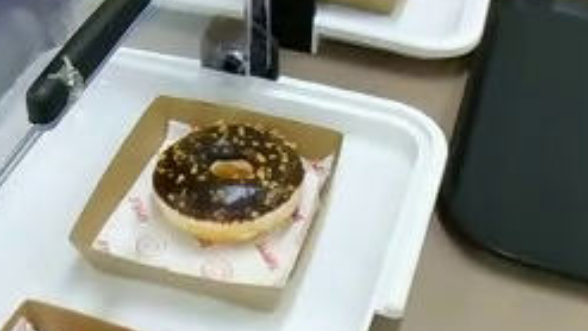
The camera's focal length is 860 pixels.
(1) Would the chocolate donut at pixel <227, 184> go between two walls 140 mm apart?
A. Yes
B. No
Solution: A
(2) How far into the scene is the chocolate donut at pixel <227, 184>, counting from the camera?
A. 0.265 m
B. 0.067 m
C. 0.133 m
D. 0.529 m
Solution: D
